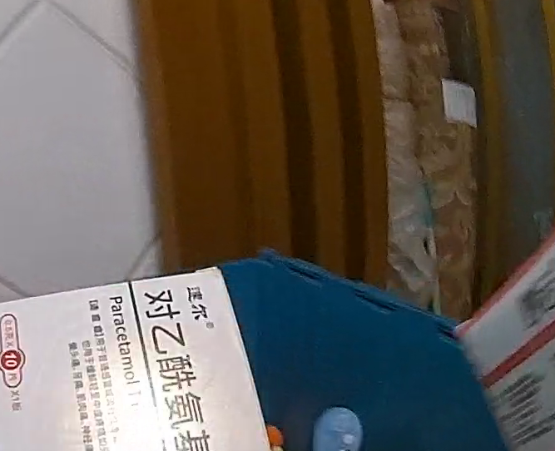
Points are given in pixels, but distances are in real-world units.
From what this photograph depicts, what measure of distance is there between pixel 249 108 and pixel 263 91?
4.2 centimetres

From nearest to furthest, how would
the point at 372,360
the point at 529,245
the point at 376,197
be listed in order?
the point at 372,360 → the point at 376,197 → the point at 529,245

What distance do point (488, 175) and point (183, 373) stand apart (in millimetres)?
1310

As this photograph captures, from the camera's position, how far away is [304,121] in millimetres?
887

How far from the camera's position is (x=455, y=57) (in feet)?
3.786

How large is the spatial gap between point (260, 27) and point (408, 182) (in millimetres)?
480

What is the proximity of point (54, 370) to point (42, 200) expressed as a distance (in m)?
0.713

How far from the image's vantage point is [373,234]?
1.026 m

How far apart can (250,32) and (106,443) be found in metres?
0.788

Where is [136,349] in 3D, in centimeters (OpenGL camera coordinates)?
(-3.0, -2.6, -10.4)

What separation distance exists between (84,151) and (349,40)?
1.777 ft

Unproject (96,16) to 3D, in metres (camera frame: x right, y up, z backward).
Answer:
(-0.266, 0.364, -0.772)

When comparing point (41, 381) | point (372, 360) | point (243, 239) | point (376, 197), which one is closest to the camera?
point (41, 381)

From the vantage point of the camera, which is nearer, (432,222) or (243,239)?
(243,239)

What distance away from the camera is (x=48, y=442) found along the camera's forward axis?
87 mm

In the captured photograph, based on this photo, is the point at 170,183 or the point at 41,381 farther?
the point at 170,183

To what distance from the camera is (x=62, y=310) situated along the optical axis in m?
0.105

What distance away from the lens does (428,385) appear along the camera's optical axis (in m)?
0.428

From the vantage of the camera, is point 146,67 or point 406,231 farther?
point 406,231

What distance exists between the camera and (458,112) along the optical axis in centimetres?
114.3

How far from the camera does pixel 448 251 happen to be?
45.86 inches

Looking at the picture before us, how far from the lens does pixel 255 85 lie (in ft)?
2.639

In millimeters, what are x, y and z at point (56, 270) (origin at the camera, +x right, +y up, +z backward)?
(-348, -64, -755)
